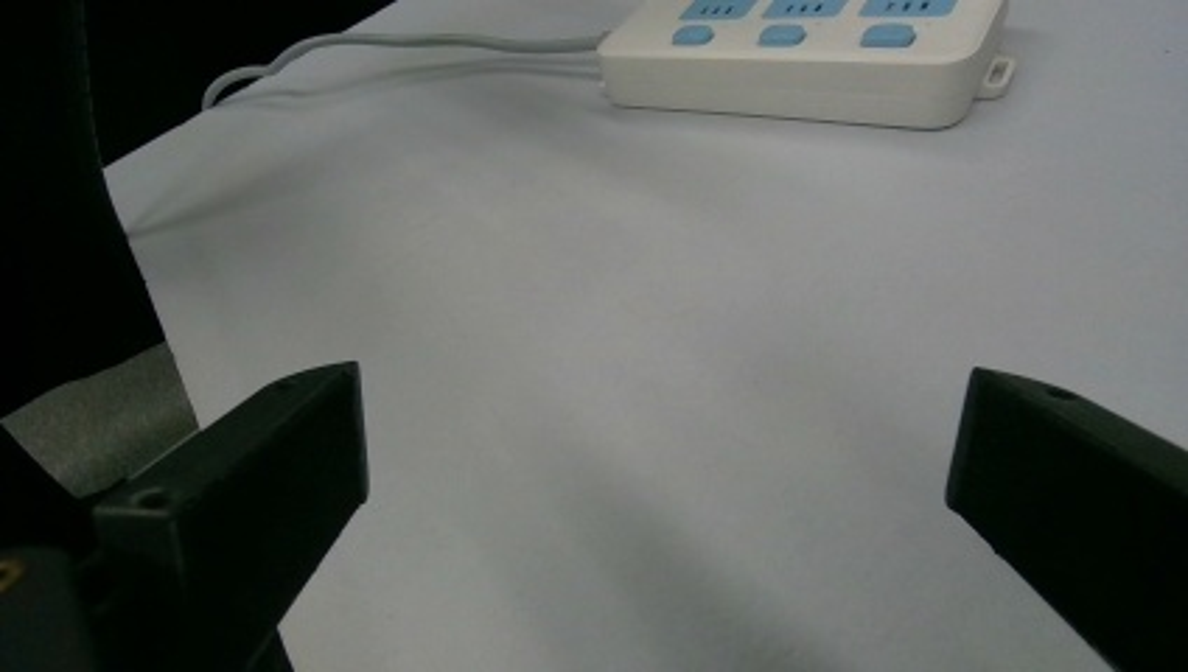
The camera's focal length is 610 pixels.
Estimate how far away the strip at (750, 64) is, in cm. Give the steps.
True size ≈ 17.2 cm
Opposite edges: (601, 64), (1015, 64)
Apparent size = 1015 − 601 = 414 px
Distance from the camera = focal length × true size ÷ apparent size = 610 × 17.2 ÷ 414 = 25.3 cm
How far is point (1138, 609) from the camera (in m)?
0.062
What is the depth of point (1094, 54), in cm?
23.2
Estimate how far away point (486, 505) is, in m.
0.186
